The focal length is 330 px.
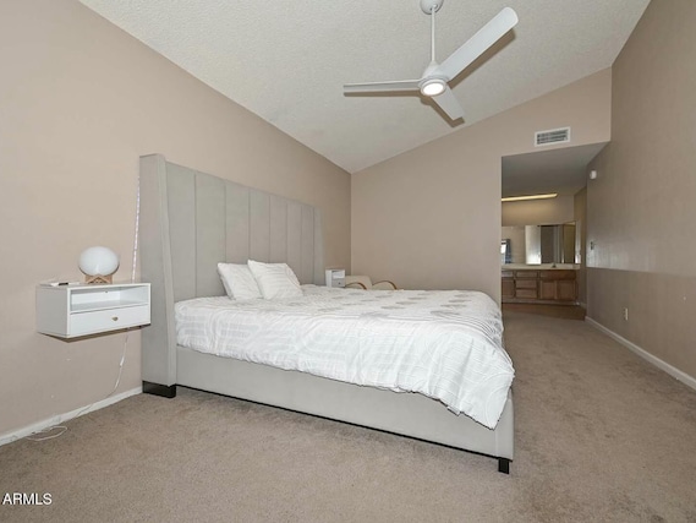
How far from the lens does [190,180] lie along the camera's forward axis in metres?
2.64

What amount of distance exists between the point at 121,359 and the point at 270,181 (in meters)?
2.27

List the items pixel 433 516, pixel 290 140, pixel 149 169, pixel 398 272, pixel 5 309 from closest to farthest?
pixel 433 516 → pixel 5 309 → pixel 149 169 → pixel 290 140 → pixel 398 272

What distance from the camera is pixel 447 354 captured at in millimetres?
1554

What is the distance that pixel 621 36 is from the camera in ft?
11.7

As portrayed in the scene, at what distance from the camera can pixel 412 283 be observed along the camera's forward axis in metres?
5.27

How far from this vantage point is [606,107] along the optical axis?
416 cm

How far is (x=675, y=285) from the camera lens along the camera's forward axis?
269 centimetres

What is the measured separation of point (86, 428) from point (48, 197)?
136cm

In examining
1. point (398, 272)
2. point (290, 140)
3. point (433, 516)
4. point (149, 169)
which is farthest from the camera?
point (398, 272)

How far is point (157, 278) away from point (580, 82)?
5461 millimetres

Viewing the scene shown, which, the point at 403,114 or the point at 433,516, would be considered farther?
the point at 403,114

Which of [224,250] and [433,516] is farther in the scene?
[224,250]

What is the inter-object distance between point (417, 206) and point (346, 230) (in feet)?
4.06

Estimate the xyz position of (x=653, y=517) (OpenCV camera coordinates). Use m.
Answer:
(1.15, 0.96, 1.20)

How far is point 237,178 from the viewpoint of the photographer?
3.31 meters

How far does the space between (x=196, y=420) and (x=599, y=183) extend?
18.8ft

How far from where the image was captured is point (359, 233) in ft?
18.6

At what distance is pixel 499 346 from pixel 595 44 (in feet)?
13.0

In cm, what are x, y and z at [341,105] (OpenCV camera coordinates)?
(-6, -177, 373)

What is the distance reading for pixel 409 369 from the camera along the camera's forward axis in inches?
63.9

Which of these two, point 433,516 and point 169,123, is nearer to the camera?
point 433,516

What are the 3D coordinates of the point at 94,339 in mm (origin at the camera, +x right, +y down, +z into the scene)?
(-1678, 521, 2203)
